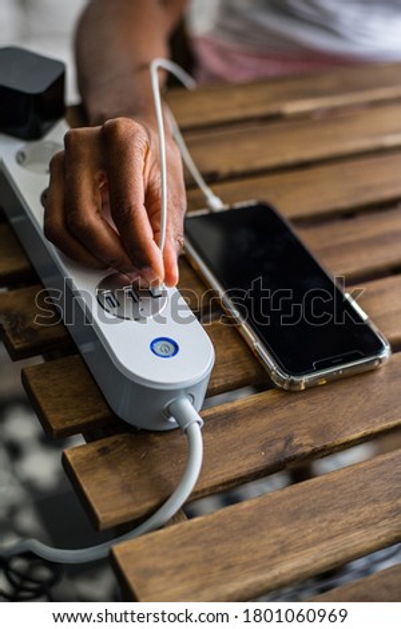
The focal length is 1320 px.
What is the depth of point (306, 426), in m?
0.751
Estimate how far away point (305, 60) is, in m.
1.186
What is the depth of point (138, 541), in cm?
68.3
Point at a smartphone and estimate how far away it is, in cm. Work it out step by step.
Position in the image: (281, 297)
Endpoints: (201, 212), (356, 372)
Apparent span = sqrt((356 - 201)^2 + (372 - 212)^2) = 223 px
Actual span ≈ 13.8 cm
Distance from the camera = focal length * actual span / apparent span = 1320 * 13.8 / 223 = 81.7 cm
